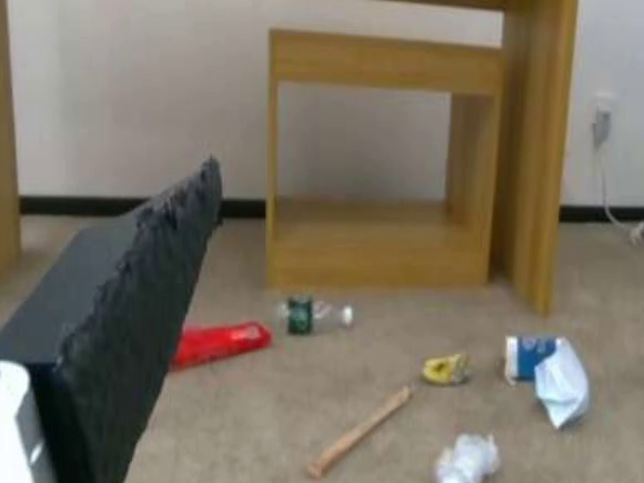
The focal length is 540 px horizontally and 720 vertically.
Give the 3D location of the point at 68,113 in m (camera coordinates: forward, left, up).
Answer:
(1.715, 0.753, 0.293)

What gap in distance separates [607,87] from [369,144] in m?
0.887

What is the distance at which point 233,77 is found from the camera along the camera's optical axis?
5.631ft

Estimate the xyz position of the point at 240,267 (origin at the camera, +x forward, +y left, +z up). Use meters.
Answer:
(1.468, 0.208, -0.047)

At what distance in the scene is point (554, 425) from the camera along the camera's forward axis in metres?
0.908

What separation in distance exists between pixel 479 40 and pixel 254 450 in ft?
4.287

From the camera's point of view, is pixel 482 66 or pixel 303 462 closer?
pixel 303 462

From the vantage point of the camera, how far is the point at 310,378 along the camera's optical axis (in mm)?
1035

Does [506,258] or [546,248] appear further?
[506,258]

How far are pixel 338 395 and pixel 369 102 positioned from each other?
96.3 cm

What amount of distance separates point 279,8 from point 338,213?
1.758ft

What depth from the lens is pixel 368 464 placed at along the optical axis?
84.2cm

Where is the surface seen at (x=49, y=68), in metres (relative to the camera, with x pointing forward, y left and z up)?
(1.687, 0.797, 0.389)

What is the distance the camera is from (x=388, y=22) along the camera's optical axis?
170.8 cm

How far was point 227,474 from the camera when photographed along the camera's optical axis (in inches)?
32.76

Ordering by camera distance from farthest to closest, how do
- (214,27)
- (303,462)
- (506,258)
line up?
(214,27)
(506,258)
(303,462)

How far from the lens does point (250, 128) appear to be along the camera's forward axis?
5.740ft

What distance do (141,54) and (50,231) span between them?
46.1 cm

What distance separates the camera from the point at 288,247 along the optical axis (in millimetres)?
1346

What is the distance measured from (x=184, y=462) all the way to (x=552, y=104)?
93.0cm

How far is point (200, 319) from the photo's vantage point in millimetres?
1224

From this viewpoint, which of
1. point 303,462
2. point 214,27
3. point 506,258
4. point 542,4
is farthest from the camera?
point 214,27

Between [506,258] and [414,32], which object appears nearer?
[506,258]
